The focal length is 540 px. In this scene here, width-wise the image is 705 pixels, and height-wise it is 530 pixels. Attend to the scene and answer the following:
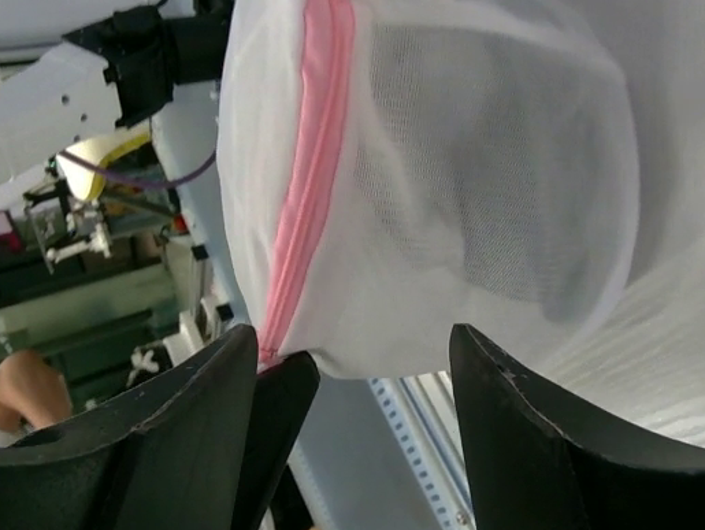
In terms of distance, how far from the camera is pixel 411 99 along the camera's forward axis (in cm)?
15.5

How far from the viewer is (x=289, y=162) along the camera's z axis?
0.146m

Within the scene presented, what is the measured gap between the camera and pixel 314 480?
2.541 feet

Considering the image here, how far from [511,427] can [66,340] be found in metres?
5.861

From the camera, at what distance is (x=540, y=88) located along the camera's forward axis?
0.178m

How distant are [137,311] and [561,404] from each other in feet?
19.041

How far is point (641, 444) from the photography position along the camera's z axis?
0.226 feet

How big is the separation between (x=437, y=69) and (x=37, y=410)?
980 millimetres

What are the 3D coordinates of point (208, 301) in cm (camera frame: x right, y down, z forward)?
(-25.8, 6.6, 97.2)

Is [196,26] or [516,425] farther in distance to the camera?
[196,26]

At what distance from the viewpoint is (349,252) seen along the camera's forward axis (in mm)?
160

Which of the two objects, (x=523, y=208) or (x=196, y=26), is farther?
(x=196, y=26)

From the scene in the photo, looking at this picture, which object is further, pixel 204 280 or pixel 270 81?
pixel 204 280

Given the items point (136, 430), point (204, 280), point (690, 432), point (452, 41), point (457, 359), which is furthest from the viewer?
point (204, 280)

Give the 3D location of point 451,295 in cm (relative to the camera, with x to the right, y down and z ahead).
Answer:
(3.3, 1.0, 17.7)

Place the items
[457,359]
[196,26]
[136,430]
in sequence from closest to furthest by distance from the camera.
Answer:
[136,430]
[457,359]
[196,26]

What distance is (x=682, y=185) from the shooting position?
19.2cm

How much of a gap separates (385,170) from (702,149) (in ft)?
0.385

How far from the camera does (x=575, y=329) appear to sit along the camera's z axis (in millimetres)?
200

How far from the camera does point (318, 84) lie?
0.449 ft

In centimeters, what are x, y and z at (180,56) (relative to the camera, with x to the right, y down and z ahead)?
(-15.8, -19.0, 49.0)

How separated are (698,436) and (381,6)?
209 millimetres
